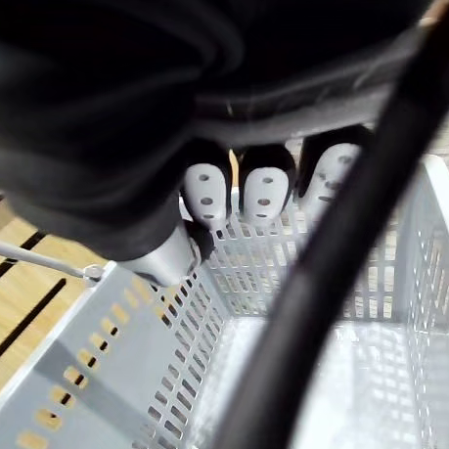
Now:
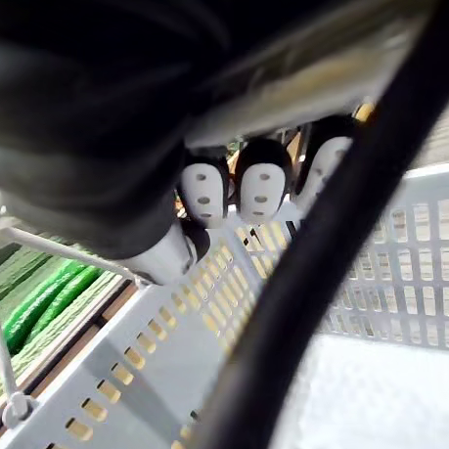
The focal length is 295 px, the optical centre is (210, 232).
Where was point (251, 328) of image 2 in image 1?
on the gripper
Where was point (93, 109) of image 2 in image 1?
on the gripper
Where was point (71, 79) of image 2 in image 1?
on the gripper
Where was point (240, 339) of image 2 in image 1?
on the gripper
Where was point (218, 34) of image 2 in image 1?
on the gripper
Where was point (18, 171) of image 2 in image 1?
on the gripper
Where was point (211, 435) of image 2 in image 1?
on the gripper
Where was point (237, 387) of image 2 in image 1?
on the gripper
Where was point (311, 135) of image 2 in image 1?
on the gripper
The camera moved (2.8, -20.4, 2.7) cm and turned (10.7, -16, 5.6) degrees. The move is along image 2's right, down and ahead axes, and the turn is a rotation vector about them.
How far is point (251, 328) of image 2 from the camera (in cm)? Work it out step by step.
In image 1: it moves with the camera, so can't triangulate
Estimated depth ≈ 4.5 cm
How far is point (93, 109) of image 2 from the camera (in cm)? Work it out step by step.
In image 1: it moves with the camera, so can't triangulate
Estimated depth ≈ 5.2 cm
